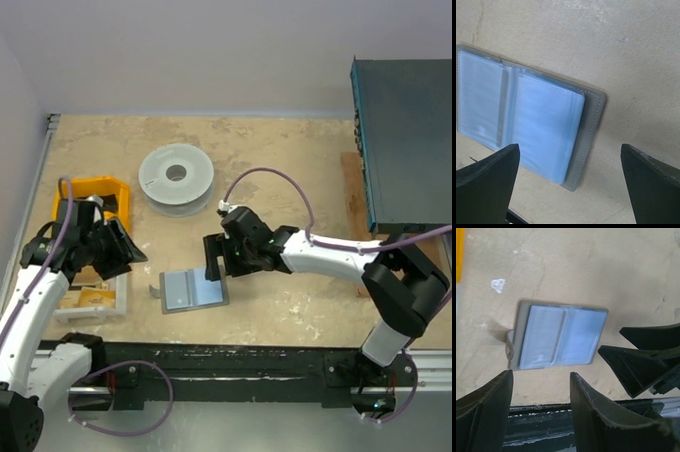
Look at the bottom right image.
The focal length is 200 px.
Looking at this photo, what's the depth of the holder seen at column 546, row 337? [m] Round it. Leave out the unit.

0.29

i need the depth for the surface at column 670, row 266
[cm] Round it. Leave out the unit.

40

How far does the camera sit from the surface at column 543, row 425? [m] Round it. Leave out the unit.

0.38

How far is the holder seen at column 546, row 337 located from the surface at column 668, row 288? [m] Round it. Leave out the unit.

0.29

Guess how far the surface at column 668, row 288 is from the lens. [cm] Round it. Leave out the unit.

42

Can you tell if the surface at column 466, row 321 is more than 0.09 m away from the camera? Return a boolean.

True

